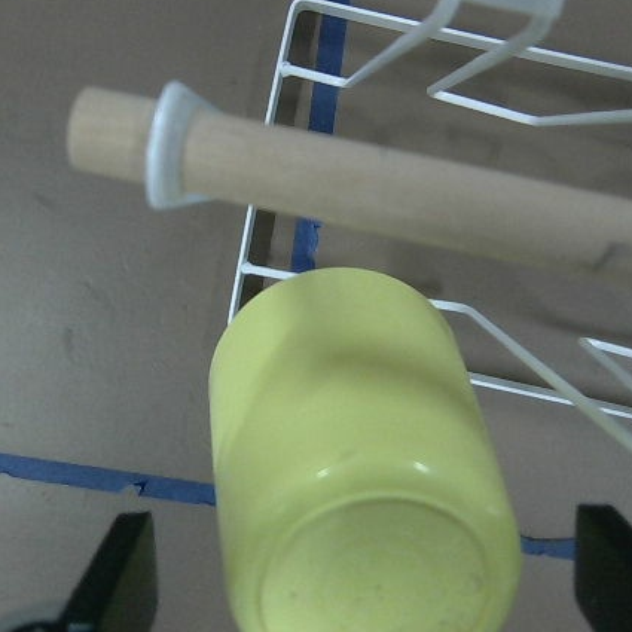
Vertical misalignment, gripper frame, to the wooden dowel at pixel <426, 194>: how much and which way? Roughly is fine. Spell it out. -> Up by eight centimetres.
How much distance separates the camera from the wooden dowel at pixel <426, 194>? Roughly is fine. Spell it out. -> Ten centimetres.
